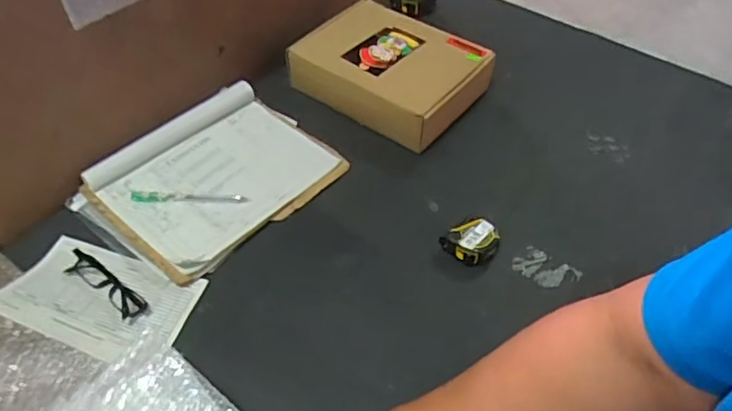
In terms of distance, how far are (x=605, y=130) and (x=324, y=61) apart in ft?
1.461

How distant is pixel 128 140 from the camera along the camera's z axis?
2.697 feet

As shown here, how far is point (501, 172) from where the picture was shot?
840 mm

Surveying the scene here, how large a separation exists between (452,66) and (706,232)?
16.62 inches

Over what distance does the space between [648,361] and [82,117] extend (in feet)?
2.387

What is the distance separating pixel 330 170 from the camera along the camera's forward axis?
0.816 meters

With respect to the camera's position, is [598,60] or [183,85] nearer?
[183,85]

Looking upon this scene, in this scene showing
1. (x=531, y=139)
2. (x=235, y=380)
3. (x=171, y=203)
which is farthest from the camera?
(x=531, y=139)

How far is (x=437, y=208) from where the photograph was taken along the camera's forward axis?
796mm

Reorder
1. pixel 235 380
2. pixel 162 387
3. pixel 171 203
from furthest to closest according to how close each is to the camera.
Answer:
pixel 171 203, pixel 235 380, pixel 162 387

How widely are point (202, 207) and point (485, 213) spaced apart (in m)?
0.385

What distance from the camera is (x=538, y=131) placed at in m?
0.896

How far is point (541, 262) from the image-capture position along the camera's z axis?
28.72 inches

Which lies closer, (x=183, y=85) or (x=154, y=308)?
(x=154, y=308)

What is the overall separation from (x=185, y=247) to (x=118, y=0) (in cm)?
31.4

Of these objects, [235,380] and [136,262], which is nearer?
[235,380]

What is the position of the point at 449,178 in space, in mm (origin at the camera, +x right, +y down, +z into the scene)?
(121, -38, 827)

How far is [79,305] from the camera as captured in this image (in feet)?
2.235

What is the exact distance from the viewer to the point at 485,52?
0.897 m

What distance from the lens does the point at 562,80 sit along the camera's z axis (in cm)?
95.8

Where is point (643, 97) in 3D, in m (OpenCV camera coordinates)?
(0.446, -0.174, 0.921)

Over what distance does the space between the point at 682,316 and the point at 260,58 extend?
73.7 centimetres

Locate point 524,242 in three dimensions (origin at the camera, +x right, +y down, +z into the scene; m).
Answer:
(0.207, 0.049, 0.750)
